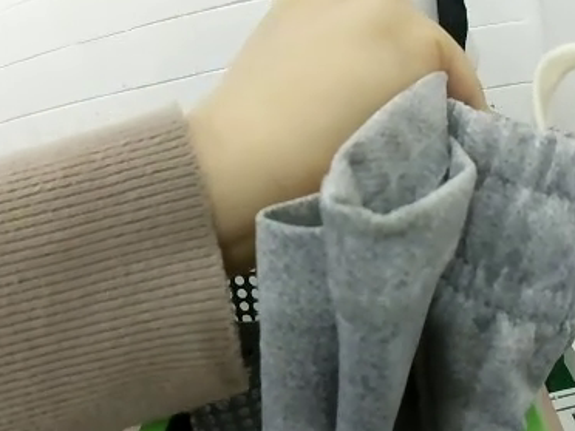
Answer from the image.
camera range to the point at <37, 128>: 1.8 m.
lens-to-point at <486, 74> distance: 1.7 m.
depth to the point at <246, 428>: 0.6 m.
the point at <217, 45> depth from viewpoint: 1.7 m.
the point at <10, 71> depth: 1.8 m.
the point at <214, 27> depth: 1.7 m.
